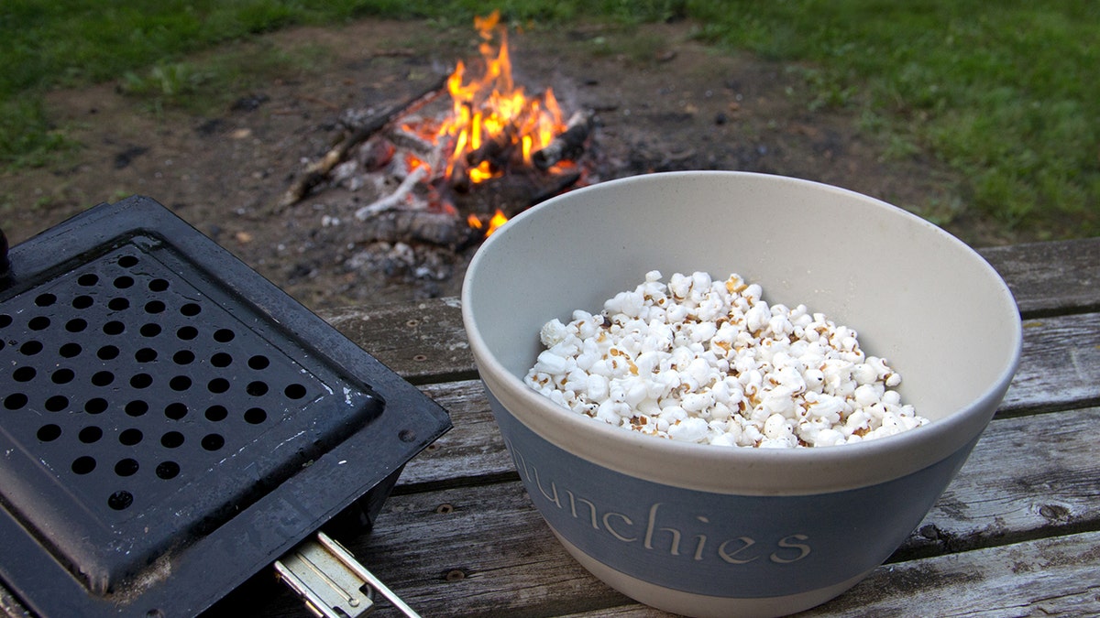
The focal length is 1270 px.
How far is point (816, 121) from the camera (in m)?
3.10
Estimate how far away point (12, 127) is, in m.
2.90
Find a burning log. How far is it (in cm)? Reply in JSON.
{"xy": [354, 141], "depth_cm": 274.5}
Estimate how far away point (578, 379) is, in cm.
119.9
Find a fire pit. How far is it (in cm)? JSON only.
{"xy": [456, 155], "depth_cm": 258.3}
